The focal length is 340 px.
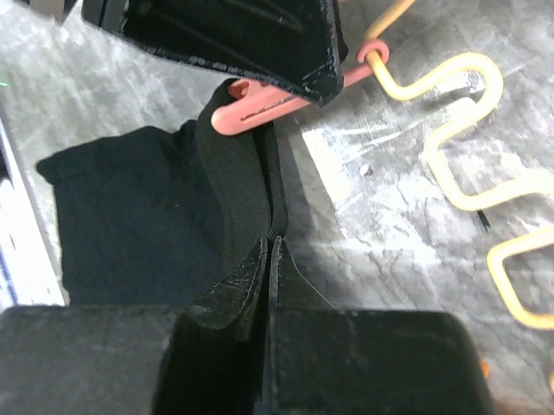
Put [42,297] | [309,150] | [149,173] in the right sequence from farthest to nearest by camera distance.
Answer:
[42,297], [149,173], [309,150]

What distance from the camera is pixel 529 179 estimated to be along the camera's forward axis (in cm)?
12.8

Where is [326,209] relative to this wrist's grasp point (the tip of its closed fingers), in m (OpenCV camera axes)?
(0.026, -0.017, 0.017)

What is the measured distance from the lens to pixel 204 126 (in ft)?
0.575

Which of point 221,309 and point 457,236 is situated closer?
point 221,309

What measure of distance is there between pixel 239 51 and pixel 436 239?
0.109 meters

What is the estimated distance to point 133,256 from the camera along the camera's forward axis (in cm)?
22.9

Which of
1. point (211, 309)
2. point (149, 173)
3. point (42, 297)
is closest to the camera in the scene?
point (211, 309)

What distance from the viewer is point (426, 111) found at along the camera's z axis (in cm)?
14.3

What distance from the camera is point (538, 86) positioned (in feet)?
0.410

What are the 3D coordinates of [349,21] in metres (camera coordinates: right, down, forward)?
(0.030, -0.084, 0.154)

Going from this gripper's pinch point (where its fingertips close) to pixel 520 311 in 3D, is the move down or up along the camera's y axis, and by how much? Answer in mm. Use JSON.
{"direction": "down", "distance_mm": 20}

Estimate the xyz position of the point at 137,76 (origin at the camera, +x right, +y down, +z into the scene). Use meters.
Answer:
(-0.094, -0.083, 0.217)

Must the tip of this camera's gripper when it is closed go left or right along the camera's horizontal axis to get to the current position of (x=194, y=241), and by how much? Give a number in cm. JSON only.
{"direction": "left", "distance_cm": 4.8}

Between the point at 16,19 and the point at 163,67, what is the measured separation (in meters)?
0.171

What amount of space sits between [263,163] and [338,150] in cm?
3.7

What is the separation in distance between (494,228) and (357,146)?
0.216 ft

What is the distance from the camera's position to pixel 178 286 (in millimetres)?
214

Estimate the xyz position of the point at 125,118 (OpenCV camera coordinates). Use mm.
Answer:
(-105, -58, 225)

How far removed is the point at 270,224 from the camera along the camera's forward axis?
163 millimetres

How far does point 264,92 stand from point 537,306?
0.451 ft

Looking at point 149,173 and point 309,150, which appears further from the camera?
point 149,173

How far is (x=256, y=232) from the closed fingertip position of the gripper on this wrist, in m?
0.025

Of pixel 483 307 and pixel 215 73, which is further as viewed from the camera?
pixel 215 73

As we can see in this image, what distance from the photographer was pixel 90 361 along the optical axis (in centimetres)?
3.1

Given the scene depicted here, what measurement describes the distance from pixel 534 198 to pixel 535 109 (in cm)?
3.3

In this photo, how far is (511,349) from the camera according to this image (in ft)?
0.445
